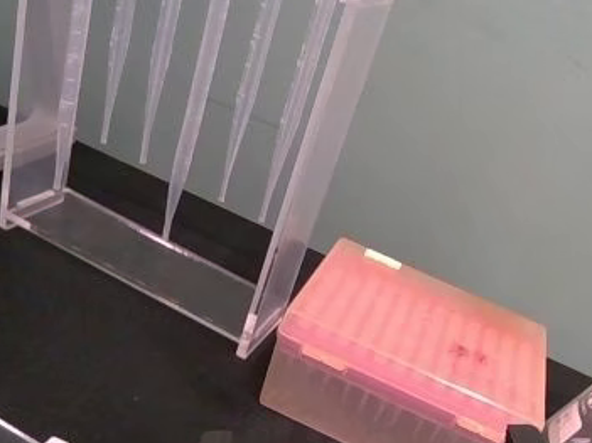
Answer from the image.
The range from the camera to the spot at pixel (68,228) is 36.6 cm.
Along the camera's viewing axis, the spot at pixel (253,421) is 28.9 cm out.
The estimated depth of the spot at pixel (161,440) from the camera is 26.8 cm.
